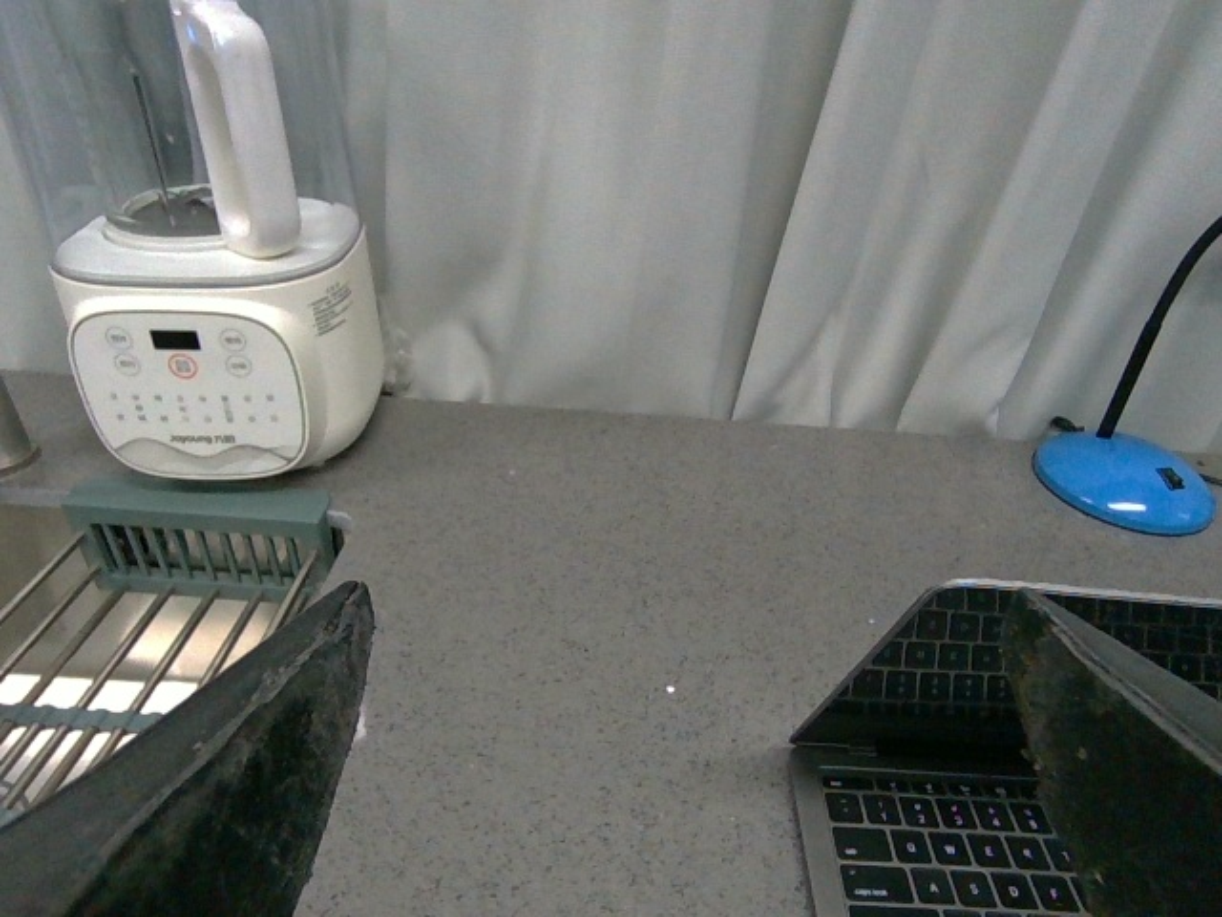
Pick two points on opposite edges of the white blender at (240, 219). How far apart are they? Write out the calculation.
Real span ≈ 20.8 cm
Opposite edges: (56, 252), (350, 201)
Span in pixels = √((350 - 56)² + (252 - 201)²) = 298 px
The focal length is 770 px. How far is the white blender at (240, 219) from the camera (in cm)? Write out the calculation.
Distance from the camera = focal length × real span / span in pixels = 770 × 20.8 / 298 = 53.7 cm
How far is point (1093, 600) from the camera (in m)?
0.232
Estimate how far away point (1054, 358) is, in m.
0.673
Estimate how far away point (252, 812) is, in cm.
7.2
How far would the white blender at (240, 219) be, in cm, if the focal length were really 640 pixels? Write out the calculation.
Distance from the camera = focal length × real span / span in pixels = 640 × 20.8 / 298 = 44.7 cm
